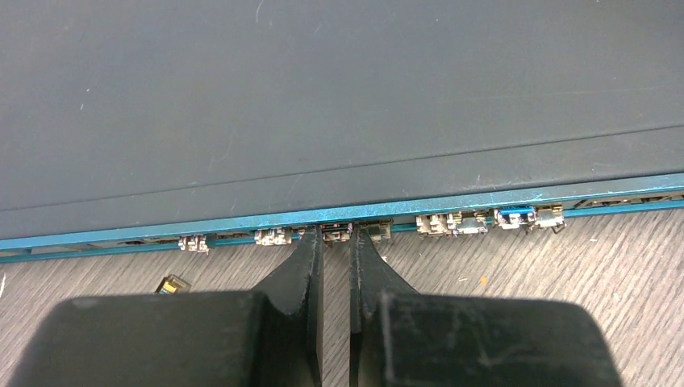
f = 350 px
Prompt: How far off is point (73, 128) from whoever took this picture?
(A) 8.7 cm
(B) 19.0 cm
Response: (B)

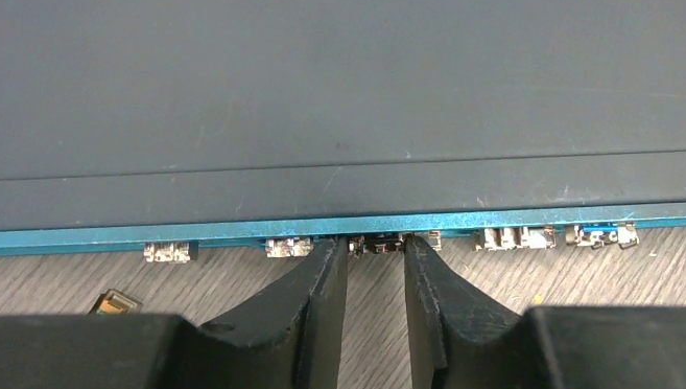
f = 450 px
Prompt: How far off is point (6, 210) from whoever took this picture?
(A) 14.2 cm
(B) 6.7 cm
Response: (A)

